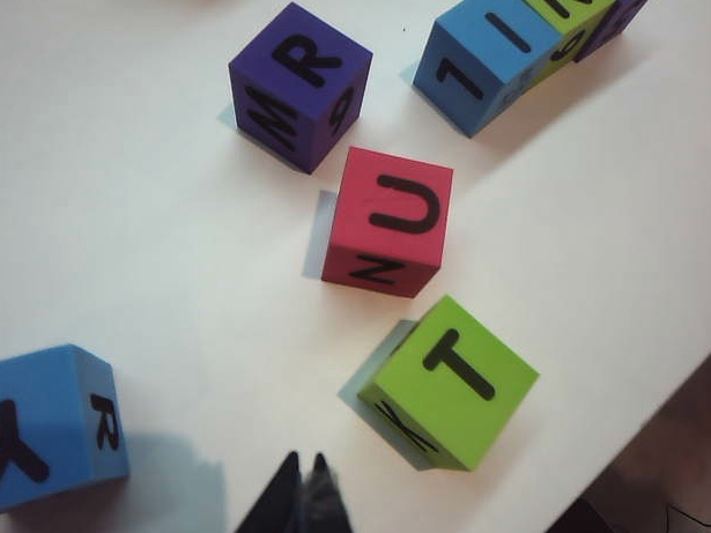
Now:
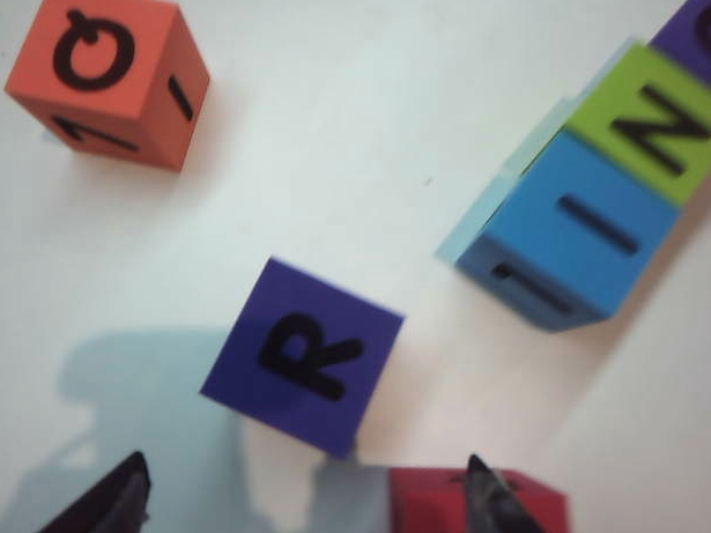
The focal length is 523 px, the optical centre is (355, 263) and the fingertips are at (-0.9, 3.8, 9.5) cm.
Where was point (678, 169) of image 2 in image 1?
[567, 13]
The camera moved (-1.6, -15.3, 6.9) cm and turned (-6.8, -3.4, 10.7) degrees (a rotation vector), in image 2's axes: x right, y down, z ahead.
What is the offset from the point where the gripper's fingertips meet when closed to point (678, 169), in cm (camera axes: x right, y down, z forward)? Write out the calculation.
Match in image 1: (567, 13)
Lens distortion: small
Without the rotation = (567, 13) rotated by (6.8, 3.4, -10.7) degrees = (559, -118)
Disparity in y = -118 - 169 = -287 px
Pixels from centre = -118 - 263 = -381 px
Depth = (focal length × move down - pixels from centre × move ahead) / disparity = (523 × (-15.3) - (-381) × 6.9) / (-287) = (-8001.9 - (-2628.9)) / (-287) = -5373 / (-287) = 18.7 cm
Right of the camera ≈ 11.4 cm
Down from the camera ≈ -3.4 cm
Offset = (right, down, depth) - fingertips = (11.4, -3.4, 18.7) - (-0.9, 3.8, 9.5) = (12.3, -7.2, 9.2) cm
If I closed now, would that point be between the fingertips? no
